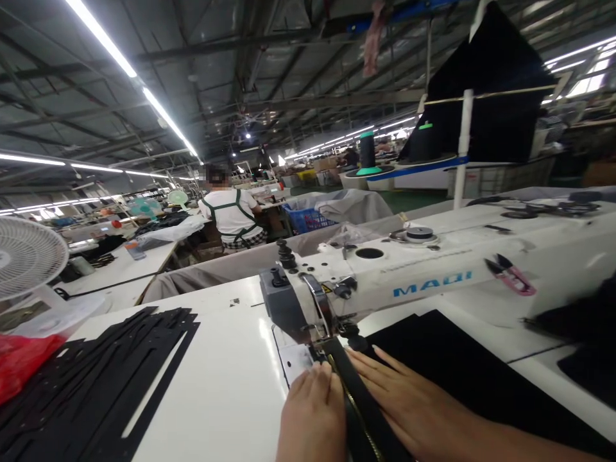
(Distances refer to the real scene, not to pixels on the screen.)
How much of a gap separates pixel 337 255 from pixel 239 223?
129.5cm

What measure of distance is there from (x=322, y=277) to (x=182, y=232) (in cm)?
147.4

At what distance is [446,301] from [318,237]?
2.223 feet

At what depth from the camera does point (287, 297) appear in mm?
215

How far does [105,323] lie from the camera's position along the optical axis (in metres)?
0.443

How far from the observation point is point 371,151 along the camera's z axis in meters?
0.554

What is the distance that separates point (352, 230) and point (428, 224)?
0.718 m

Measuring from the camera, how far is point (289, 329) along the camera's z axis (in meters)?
0.230

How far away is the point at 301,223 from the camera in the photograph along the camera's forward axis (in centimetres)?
156.8

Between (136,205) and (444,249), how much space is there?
9.393ft

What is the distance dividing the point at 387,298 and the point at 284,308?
0.119 meters

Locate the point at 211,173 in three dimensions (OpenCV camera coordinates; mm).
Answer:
(-701, -567, 1360)

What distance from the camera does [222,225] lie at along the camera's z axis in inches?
56.09

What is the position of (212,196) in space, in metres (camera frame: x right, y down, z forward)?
(-0.714, -0.346, 1.394)

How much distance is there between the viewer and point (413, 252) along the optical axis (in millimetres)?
260

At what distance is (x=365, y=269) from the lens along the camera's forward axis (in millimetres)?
239

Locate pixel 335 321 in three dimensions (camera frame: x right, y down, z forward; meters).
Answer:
(0.030, 0.140, 0.245)

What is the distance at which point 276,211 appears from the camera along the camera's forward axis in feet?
7.604
